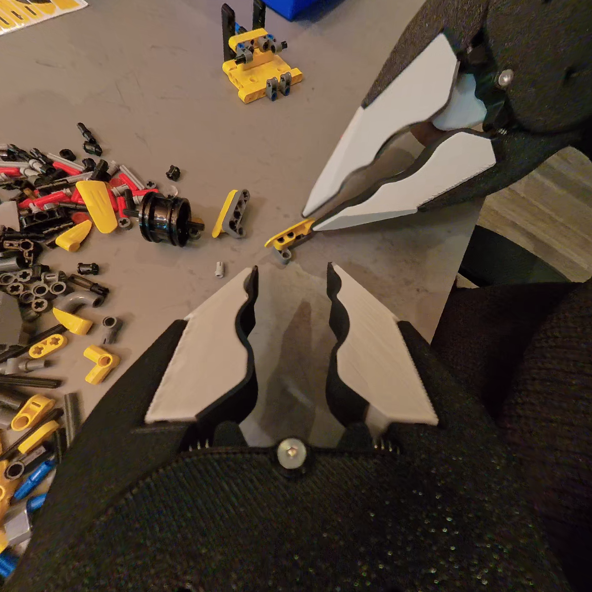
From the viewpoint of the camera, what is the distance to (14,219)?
0.476ft

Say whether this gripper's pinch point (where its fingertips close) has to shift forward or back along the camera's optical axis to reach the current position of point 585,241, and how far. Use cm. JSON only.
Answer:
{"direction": "forward", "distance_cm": 126.2}

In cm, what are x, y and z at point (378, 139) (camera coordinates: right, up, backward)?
(4.4, 8.3, -13.2)

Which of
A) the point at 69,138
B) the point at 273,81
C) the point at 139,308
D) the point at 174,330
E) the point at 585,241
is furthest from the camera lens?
the point at 585,241

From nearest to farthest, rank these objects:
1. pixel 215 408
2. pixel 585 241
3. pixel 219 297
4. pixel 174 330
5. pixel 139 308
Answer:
pixel 215 408, pixel 174 330, pixel 219 297, pixel 139 308, pixel 585 241

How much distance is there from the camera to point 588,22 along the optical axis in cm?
9.8

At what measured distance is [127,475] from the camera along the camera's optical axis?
0.170 ft

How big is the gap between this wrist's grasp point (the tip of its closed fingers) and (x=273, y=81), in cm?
18.0

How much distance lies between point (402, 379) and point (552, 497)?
106 mm

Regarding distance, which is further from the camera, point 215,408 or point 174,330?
point 174,330

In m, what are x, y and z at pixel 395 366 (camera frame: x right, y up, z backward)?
(0.031, -0.022, -0.076)

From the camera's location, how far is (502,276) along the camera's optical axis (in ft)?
1.09

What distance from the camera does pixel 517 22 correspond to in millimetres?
102

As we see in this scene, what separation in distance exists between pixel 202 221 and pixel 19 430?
0.14m

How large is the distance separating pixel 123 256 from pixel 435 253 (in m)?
0.23

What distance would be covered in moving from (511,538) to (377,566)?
1.01 inches

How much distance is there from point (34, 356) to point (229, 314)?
11.6cm

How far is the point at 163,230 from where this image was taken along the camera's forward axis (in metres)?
0.14

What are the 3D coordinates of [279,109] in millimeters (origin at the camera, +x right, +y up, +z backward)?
(-15, 169, -225)

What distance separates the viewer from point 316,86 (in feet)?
0.80

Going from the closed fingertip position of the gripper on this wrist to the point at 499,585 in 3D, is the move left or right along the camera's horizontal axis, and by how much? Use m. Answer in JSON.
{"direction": "right", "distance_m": 0.030}

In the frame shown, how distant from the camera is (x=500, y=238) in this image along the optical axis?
13.85 inches

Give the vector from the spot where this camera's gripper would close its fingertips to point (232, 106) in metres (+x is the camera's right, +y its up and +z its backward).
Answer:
(-0.055, 0.149, -0.062)

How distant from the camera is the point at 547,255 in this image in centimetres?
132.3

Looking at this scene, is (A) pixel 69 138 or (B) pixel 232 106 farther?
(B) pixel 232 106

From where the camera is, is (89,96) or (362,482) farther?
(89,96)

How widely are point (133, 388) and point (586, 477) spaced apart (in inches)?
6.90
